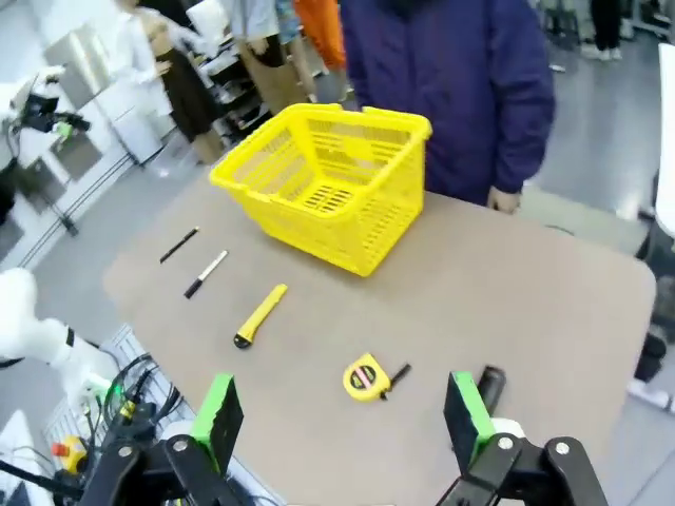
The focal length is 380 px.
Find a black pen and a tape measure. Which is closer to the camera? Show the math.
Black pen: pixel (167, 255), depth: about 102.4 cm
Tape measure: pixel (366, 382), depth: about 53.3 cm
Depths: 53.3 < 102.4
Answer: tape measure
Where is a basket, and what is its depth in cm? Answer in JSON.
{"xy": [327, 176], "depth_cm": 83.6}
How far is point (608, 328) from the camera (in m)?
0.419
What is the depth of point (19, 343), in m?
0.581
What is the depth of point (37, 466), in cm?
63.0
